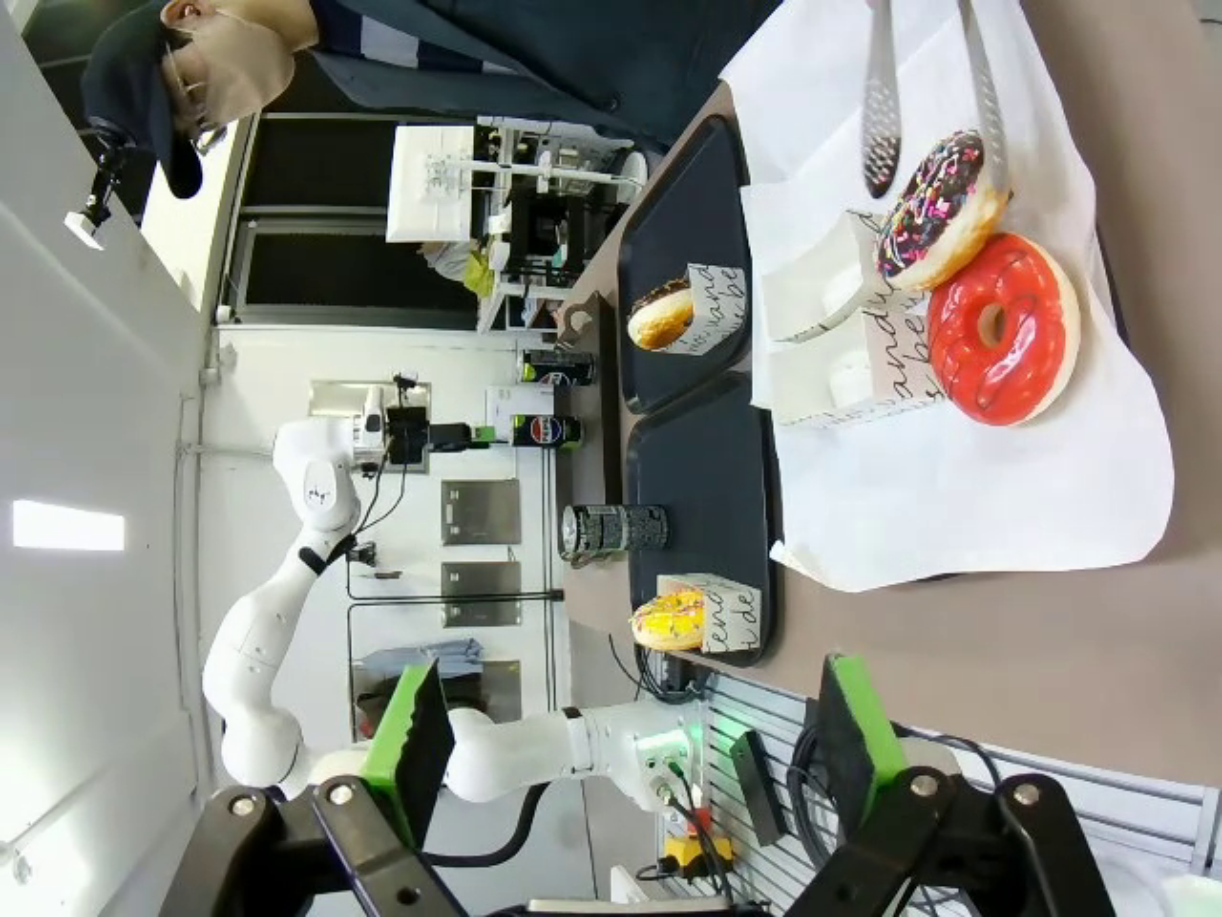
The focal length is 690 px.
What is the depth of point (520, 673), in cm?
359.0
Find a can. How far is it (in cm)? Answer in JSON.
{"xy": [548, 367], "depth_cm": 102.0}
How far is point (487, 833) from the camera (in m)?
3.305
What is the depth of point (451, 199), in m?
2.405
